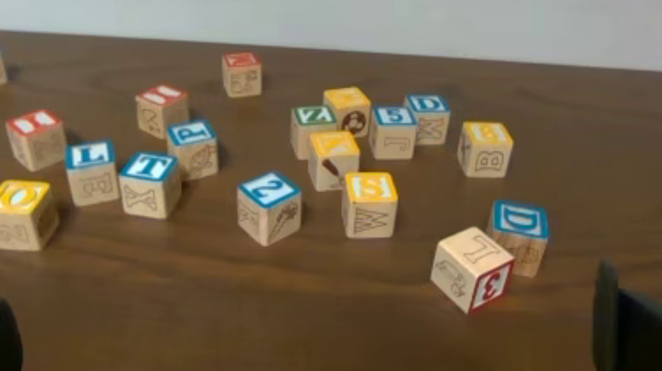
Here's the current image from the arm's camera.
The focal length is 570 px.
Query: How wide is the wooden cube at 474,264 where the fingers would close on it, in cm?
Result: 4.4 cm
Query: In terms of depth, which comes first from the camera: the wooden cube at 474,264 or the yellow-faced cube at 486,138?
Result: the wooden cube
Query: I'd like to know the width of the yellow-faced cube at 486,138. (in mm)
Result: 37 mm
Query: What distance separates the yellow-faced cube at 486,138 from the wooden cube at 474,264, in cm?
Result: 13.1 cm
